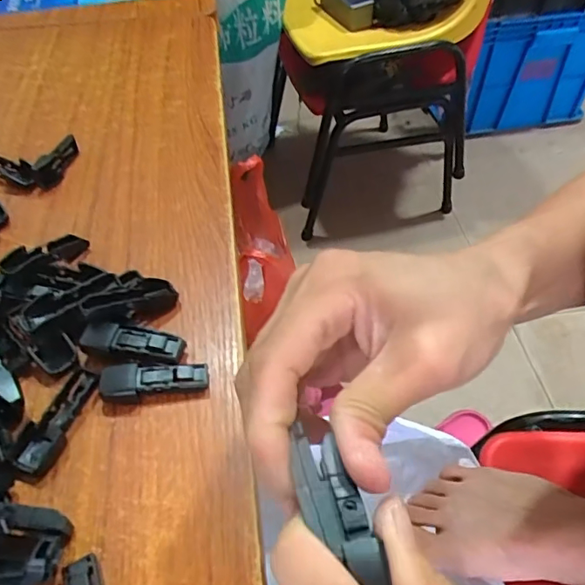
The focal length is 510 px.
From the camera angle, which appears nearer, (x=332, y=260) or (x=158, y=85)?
(x=332, y=260)

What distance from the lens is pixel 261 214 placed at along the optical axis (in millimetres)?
964

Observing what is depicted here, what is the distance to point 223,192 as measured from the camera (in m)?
0.348

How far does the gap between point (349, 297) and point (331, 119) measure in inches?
32.67

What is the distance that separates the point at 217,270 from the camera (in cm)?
30.5

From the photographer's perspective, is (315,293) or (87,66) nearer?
(315,293)

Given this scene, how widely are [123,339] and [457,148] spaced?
0.970m

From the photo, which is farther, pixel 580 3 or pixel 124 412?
pixel 580 3

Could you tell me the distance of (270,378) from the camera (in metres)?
0.159

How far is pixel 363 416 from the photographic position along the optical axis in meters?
0.165

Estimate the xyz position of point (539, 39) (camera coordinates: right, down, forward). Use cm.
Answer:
(59.4, -60.9, 121.0)

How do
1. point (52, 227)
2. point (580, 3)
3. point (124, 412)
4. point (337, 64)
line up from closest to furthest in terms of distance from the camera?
point (124, 412), point (52, 227), point (337, 64), point (580, 3)

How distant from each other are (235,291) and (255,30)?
0.822m

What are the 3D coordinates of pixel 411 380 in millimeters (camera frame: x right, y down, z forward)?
(38, 28, 167)

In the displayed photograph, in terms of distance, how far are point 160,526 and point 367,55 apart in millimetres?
841

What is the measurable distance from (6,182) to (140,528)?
0.262 m

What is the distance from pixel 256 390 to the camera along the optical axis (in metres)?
0.160

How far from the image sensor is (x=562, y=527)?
35.5 cm

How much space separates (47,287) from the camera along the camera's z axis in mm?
288

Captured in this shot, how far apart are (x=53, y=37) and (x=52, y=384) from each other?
1.355ft

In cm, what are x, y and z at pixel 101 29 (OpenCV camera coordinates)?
(-19.9, -27.4, 52.0)

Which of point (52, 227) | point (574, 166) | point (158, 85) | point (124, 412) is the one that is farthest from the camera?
point (574, 166)

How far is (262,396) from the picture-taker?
0.520ft
